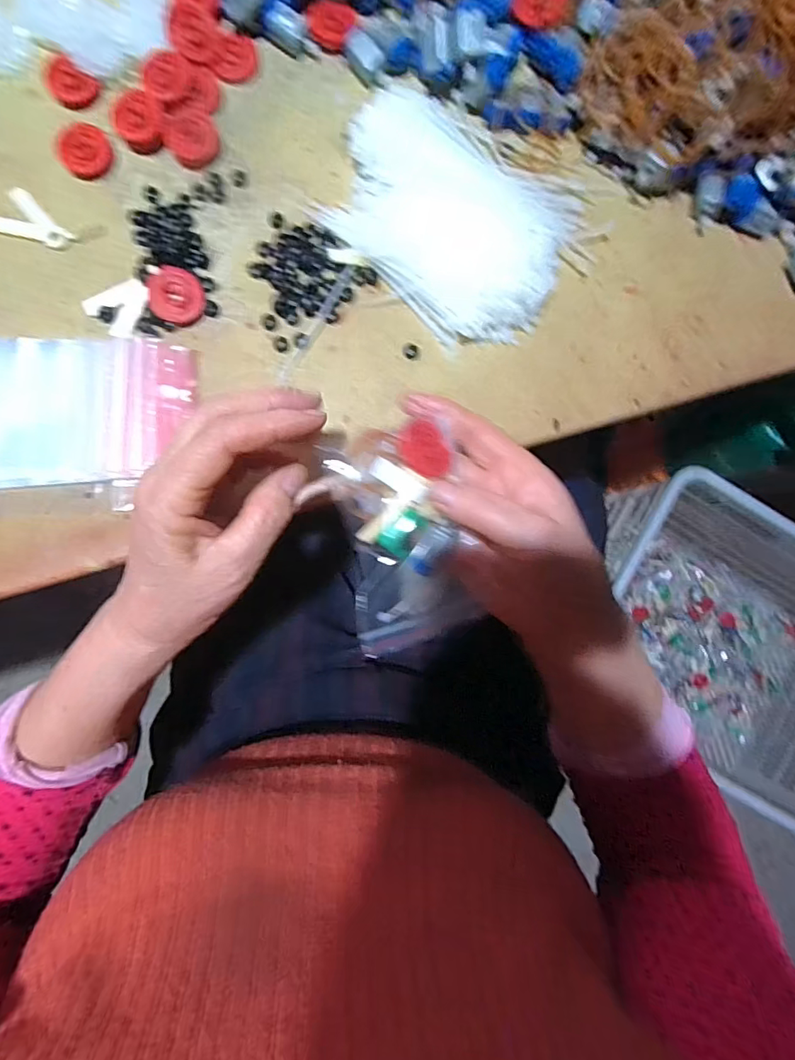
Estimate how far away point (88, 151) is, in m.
0.314
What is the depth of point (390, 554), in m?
0.239
